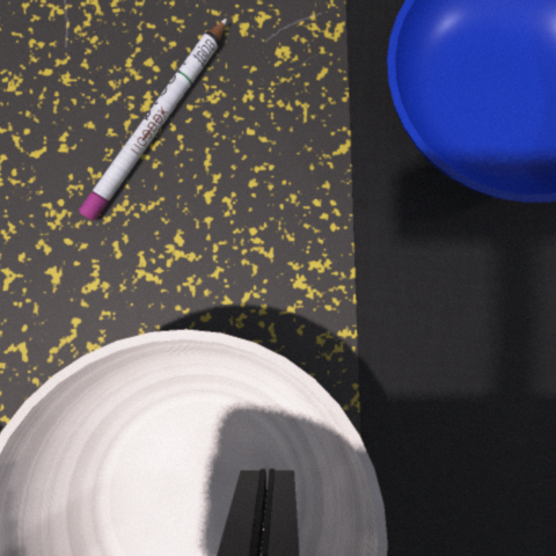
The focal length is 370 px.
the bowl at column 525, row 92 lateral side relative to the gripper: right
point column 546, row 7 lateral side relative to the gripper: right
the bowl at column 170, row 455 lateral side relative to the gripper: left
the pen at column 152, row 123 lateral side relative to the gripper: left
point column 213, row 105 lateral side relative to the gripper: left
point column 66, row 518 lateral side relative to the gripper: left
